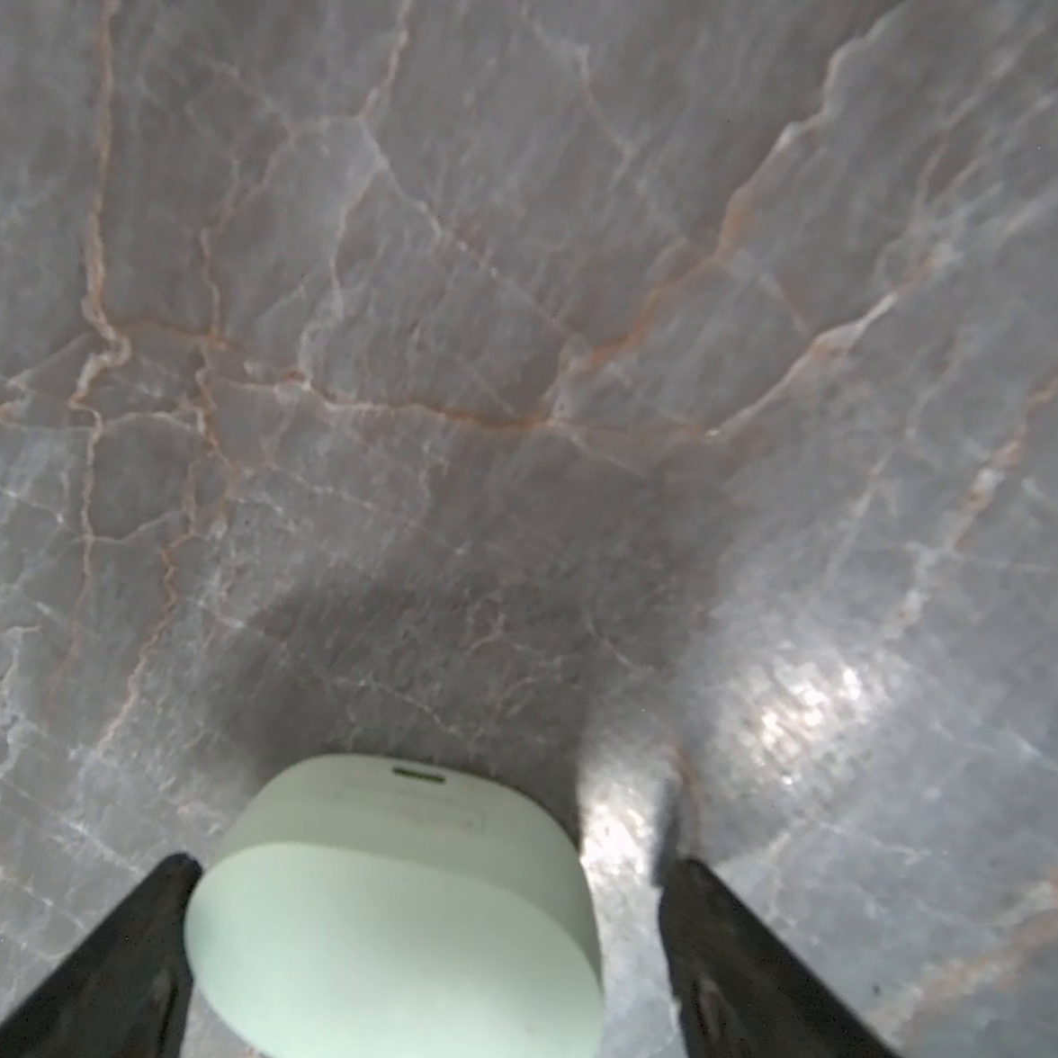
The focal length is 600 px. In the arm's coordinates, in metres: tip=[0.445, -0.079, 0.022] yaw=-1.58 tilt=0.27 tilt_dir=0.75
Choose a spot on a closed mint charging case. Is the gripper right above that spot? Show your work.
Closed mint charging case: at (396, 916)
Spot straight below the gripper: (432, 886)
Offset right in the image: about -0.001 m
Offset up in the image: about 0.009 m, after correcting for the viewing angle (in raw pixels, the point is below the landing spot)
Image right, in the arm's axes = (cos(yaw), sin(yaw)) = (cos(-1.58), sin(-1.58)) = (-0.009, -1.000)
Image up, in the arm's axes = (-sin(yaw), cos(yaw)) = (1.000, -0.009)
Move = offset right * image right + offset up * image up = -0.001 * (-0.009, -1.000) + 0.009 * (1.000, -0.009) = (0.009, 0.001) m
Target = tip + move = (0.445, -0.079) + (0.009, 0.001) = (0.454, -0.078) m
Length of the move = sqrt(0.009^2 + 0.001^2) = 0.009 m
Lined up (within 0.02 m)? 0.009 < 0.02, so yes
